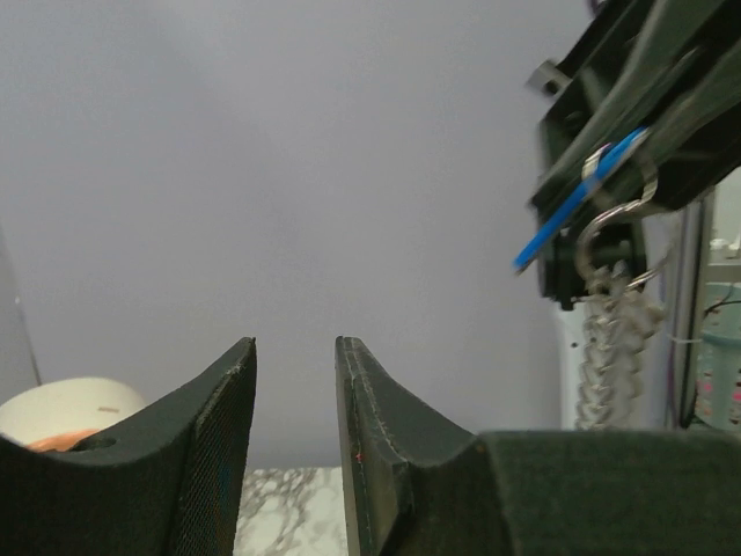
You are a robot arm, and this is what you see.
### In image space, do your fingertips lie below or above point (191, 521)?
The fingertips appear above point (191, 521) in the picture.

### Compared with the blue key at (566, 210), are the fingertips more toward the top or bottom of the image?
The fingertips are nearer the bottom of the image than the blue key at (566, 210).

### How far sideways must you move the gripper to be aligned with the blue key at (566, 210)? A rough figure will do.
Maybe 0.07 m to the right.

